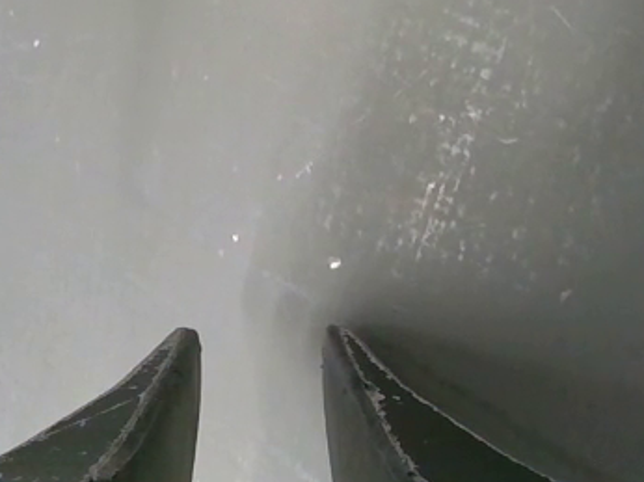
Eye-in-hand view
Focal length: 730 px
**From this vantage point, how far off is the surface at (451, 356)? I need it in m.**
about 0.135 meters

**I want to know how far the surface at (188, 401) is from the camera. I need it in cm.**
about 12.4 centimeters

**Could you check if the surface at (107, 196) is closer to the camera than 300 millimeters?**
yes

